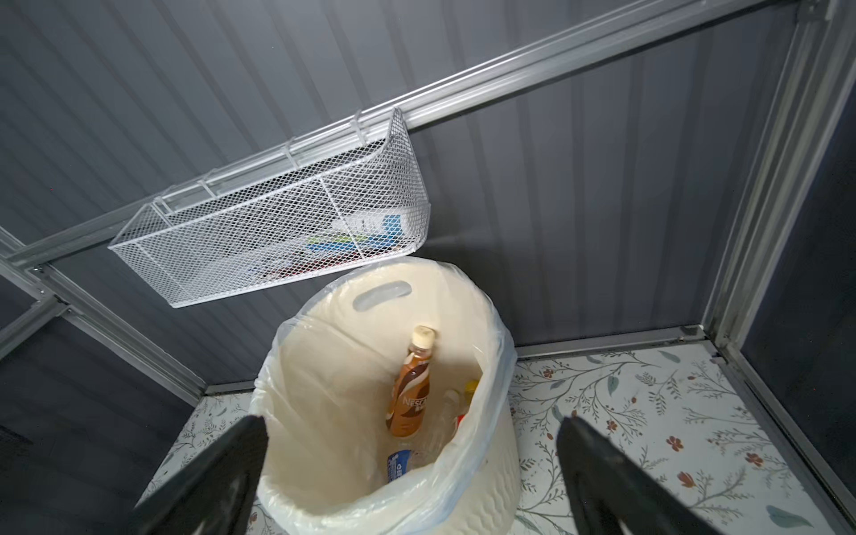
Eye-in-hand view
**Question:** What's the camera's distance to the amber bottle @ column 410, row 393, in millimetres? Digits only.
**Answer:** 448

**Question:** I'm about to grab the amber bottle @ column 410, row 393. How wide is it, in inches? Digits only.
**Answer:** 2.0

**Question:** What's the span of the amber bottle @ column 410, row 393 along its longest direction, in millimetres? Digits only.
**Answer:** 170

